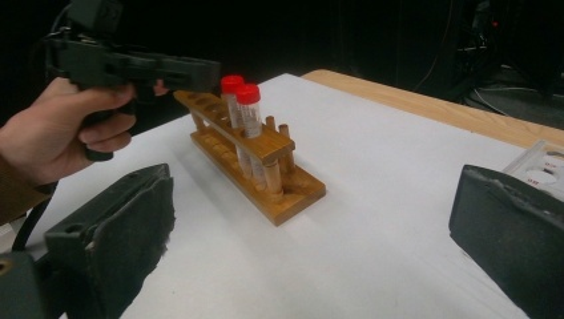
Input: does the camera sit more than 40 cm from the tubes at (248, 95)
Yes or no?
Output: No
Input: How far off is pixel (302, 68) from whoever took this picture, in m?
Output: 1.503 m
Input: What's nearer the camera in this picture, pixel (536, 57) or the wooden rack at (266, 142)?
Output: The wooden rack at (266, 142)
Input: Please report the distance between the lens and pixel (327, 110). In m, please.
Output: 0.470 m
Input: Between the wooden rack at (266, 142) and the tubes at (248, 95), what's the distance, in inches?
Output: 1.8 in
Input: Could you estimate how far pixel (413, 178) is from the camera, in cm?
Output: 31.1 cm
